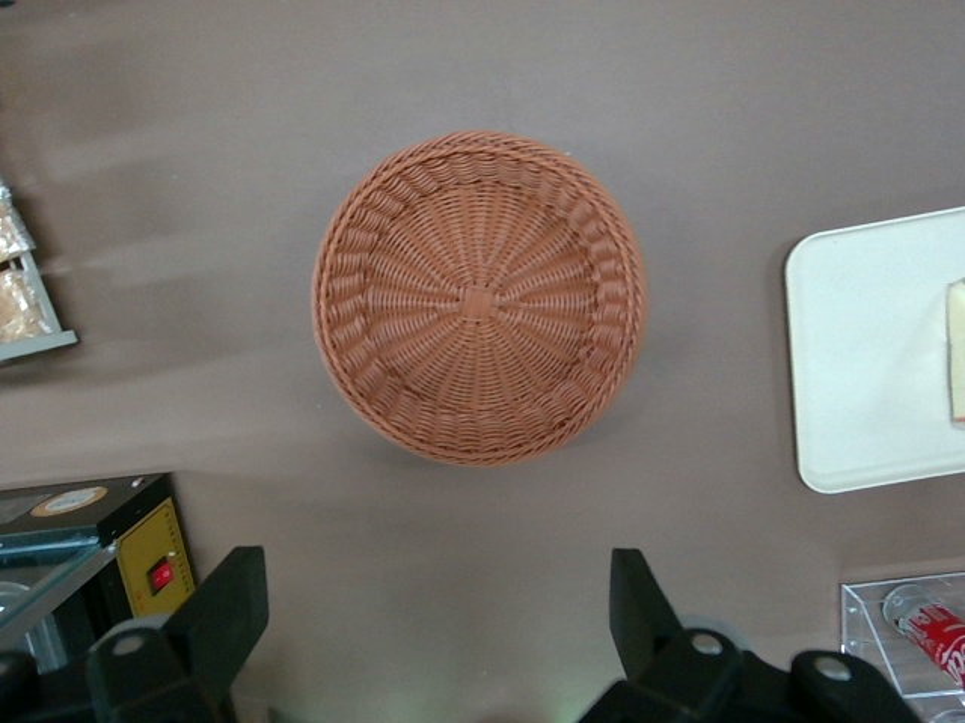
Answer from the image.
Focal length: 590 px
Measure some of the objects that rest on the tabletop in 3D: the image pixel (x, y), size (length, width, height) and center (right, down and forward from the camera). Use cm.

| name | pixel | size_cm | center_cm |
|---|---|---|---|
| brown wicker basket | [480, 297] | [28.5, 28.2, 5.9] | [-0.3, -5.1, 53.9] |

